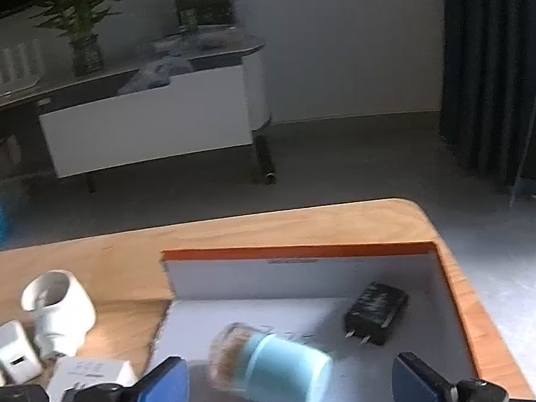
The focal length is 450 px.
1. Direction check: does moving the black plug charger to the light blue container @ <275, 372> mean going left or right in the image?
left
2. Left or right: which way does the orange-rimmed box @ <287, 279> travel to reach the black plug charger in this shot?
right
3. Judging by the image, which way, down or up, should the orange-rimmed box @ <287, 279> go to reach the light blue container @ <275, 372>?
down
